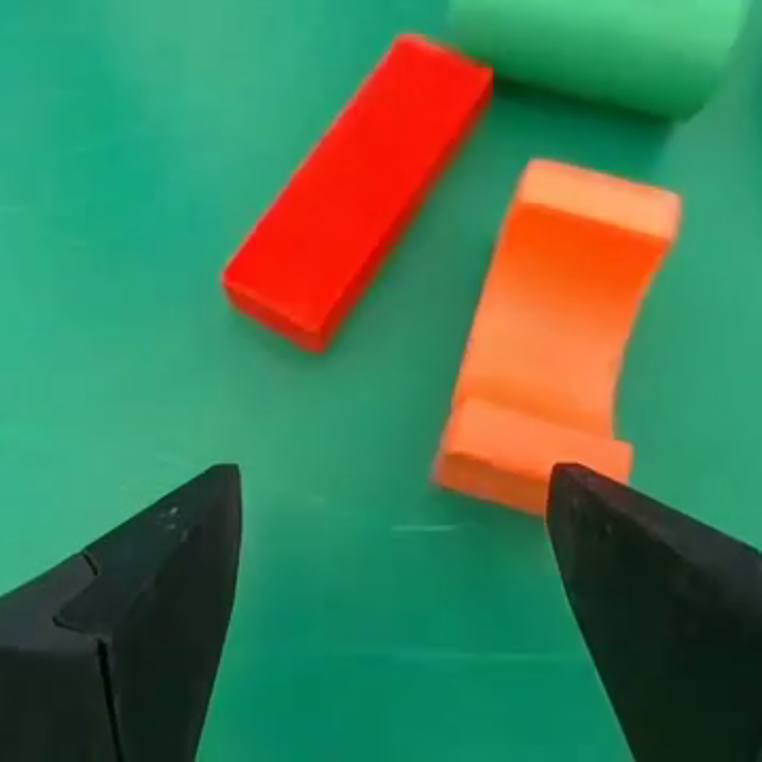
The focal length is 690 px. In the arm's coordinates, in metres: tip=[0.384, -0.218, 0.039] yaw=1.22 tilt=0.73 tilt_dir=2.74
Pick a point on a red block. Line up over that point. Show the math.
Red block: pixel (307, 261)
Where the gripper would land: (373, 539)
Offset right in the image ≈ -0.014 m
Offset up in the image ≈ 0.053 m
Image right, in the arm's axes = (cos(yaw), sin(yaw)) = (cos(1.22), sin(1.22)) = (0.344, 0.939)
Image up, in the arm's axes = (-sin(yaw), cos(yaw)) = (-0.939, 0.344)
Move = offset right × image right + offset up × image up = -0.014 × (0.344, 0.939) + 0.053 × (-0.939, 0.344) = (-0.055, 0.005) m
Goal = tip + move = (0.384, -0.218) + (-0.055, 0.005) = (0.329, -0.213) m
Distance to move = √((-0.055)² + 0.005²) = 0.055 m
Lined up already (within 0.02 m)? 0.055 ≥ 0.02, so no
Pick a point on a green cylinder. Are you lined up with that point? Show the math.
Green cylinder: pixel (631, 53)
Where the gripper would land: (373, 539)
Offset right in the image ≈ 0.055 m
Offset up in the image ≈ 0.097 m
Image right, in the arm's axes = (cos(yaw), sin(yaw)) = (cos(1.22), sin(1.22)) = (0.344, 0.939)
Image up, in the arm's axes = (-sin(yaw), cos(yaw)) = (-0.939, 0.344)
Move = offset right × image right + offset up × image up = 0.055 × (0.344, 0.939) + 0.097 × (-0.939, 0.344) = (-0.072, 0.085) m
Goal = tip + move = (0.384, -0.218) + (-0.072, 0.085) = (0.312, -0.133) m
Distance to move = √((-0.072)² + 0.085²) = 0.111 m
Lined up (within 0.02 m)? 0.111 ≥ 0.02, so no
